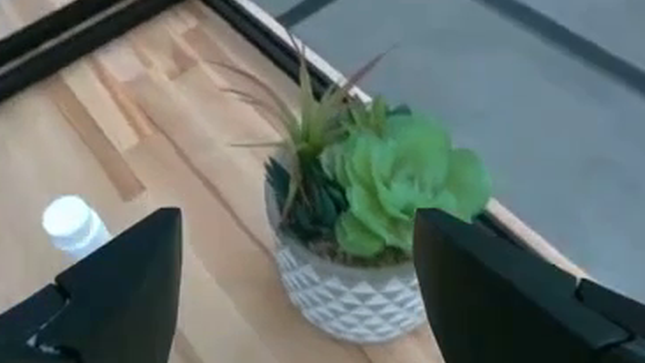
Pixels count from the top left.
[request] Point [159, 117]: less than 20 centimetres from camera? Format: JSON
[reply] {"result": false}
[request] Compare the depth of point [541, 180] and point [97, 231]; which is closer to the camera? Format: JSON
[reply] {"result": "point [97, 231]"}
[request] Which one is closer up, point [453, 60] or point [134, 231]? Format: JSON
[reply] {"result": "point [134, 231]"}
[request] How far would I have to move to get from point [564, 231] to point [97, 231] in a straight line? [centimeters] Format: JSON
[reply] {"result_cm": 123.9}
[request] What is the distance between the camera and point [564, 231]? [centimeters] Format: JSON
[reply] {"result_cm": 143.5}
